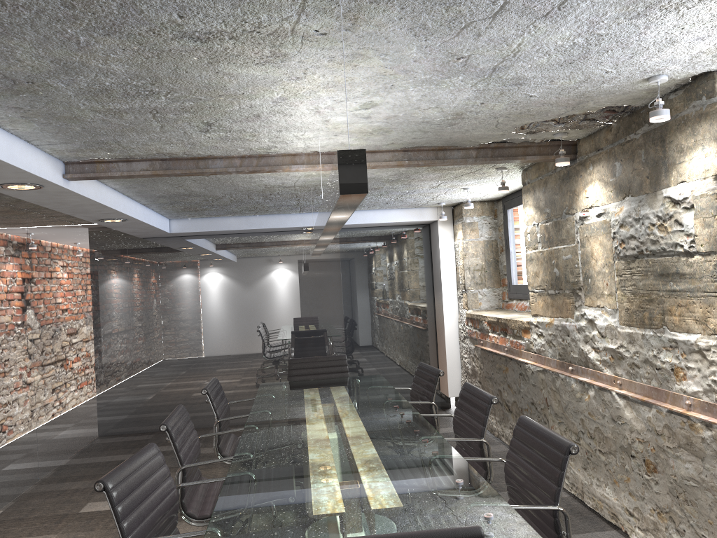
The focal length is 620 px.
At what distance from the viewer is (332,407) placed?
3.55m

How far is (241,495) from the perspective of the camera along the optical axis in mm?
2110

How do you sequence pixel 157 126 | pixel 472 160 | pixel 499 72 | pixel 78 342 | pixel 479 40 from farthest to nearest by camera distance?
pixel 78 342
pixel 472 160
pixel 157 126
pixel 499 72
pixel 479 40

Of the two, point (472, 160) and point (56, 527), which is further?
point (56, 527)

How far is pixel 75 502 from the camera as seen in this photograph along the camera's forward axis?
170 inches

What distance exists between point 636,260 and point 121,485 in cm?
245

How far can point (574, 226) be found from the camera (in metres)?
3.67

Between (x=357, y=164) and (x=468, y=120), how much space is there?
1.57m

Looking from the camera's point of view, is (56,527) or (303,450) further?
(56,527)

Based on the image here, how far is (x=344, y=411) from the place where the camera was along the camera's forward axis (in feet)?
11.2

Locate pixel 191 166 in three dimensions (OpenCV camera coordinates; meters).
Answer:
(-0.92, -0.56, 3.42)

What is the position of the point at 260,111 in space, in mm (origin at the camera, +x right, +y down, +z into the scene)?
(-409, -660, 2597)

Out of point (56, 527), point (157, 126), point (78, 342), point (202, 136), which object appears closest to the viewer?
point (157, 126)

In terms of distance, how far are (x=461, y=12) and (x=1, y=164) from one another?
2.09 metres

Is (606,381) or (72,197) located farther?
(72,197)

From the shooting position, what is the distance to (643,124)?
289 cm

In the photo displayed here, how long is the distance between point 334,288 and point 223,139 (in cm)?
373

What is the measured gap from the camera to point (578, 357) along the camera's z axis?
368 cm

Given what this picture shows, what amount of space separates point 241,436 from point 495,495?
55.4 inches

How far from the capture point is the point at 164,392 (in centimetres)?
646

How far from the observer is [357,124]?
2.91 meters

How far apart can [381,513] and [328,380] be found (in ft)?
8.88

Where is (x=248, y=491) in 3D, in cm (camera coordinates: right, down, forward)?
(-38, 77, 215)
